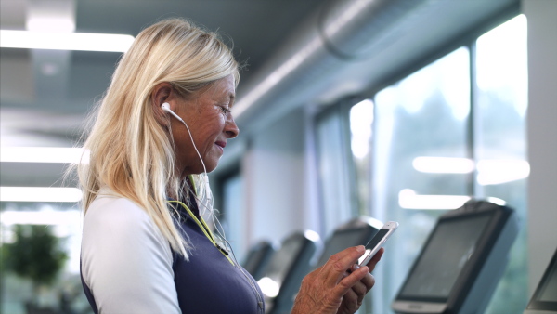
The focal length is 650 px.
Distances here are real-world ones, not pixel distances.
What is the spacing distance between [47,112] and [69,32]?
4147mm

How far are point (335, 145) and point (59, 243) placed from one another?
712cm

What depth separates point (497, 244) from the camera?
2.75 meters

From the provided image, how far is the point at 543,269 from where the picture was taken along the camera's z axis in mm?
3113

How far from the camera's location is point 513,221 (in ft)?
9.20

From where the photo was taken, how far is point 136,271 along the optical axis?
1.17 metres

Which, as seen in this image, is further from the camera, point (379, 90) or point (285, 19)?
point (379, 90)

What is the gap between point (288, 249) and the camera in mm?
5434

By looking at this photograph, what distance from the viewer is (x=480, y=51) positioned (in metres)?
4.95

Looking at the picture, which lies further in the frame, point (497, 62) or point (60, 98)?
point (60, 98)

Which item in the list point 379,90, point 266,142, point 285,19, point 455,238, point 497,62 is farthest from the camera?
point 266,142

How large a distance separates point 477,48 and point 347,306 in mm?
3902

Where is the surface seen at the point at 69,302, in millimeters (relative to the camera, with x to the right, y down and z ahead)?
(-3474, 2411, 10805)

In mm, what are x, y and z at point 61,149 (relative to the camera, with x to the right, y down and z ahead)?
(-3142, -114, 9438)

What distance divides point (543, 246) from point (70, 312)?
8802mm

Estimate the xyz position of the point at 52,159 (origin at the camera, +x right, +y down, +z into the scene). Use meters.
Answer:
(-3.57, 0.04, 10.28)

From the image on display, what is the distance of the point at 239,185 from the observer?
37.7 feet

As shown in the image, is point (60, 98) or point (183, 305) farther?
point (60, 98)

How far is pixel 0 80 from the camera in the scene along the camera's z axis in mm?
7023

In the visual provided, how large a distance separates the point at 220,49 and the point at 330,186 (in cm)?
652

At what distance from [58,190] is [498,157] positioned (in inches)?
353

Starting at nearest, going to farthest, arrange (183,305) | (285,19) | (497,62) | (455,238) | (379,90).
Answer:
(183,305), (455,238), (497,62), (285,19), (379,90)

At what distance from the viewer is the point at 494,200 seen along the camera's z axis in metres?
2.97
